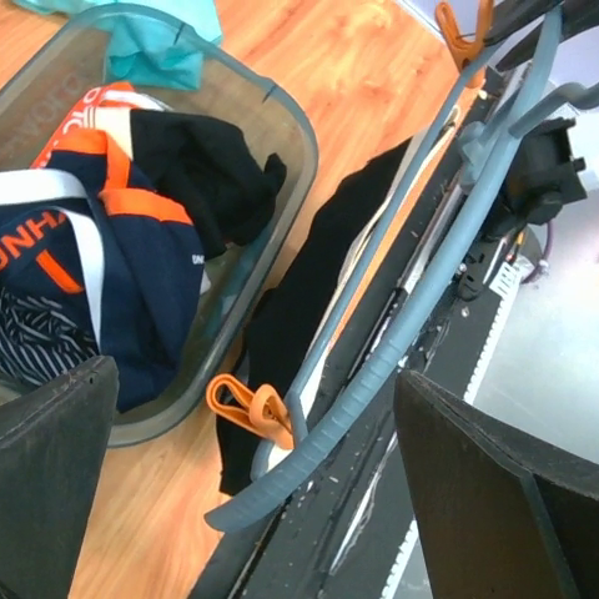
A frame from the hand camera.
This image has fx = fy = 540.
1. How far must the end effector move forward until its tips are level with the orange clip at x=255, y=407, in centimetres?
3.8 cm.
